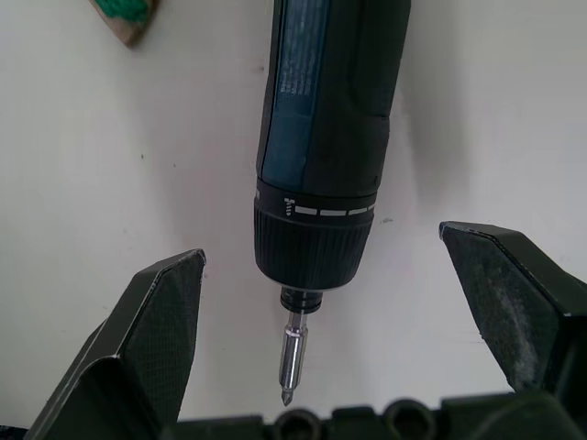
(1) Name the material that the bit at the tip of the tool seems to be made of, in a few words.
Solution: Shiny silver metal
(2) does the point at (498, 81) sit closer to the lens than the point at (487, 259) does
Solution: No.
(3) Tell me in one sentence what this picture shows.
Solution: A dark electric screwdriver with a metal bit lies on a white surface between the two black fingers of a gripper, with part of a green and brown object at the top left.
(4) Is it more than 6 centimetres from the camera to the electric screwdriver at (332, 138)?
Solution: Yes.
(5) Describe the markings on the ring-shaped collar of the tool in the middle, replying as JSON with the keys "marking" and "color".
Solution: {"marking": "a row of short dashes around the collar", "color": "white"}
